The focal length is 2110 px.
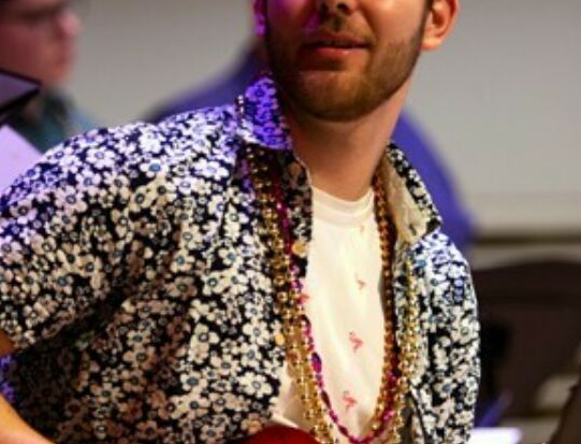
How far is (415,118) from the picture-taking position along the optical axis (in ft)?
21.5

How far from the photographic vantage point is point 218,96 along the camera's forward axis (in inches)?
221

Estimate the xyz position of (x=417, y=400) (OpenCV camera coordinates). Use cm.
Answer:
(20, 28, 326)

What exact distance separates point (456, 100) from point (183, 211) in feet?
11.9

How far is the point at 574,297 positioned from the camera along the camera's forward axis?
14.1 ft

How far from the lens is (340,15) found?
126 inches

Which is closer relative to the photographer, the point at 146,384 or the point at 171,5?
the point at 146,384

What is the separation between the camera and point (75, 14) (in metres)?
5.64

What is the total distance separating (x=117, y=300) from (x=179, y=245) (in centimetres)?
13

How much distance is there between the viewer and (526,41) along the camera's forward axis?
677 centimetres

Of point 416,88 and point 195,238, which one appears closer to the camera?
point 195,238

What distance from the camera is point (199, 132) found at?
321 cm

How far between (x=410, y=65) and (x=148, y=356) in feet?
2.09

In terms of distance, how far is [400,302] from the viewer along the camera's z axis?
3.32 m

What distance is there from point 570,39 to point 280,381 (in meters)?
3.91

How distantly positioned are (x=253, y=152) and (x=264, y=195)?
8cm

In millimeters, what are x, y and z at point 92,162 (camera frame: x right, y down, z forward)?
(-285, -85, 3063)

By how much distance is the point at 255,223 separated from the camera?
125 inches

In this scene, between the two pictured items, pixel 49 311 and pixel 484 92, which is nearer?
pixel 49 311

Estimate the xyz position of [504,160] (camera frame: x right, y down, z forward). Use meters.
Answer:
(0.68, -0.19, 6.69)

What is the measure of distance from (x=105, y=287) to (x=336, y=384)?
401mm
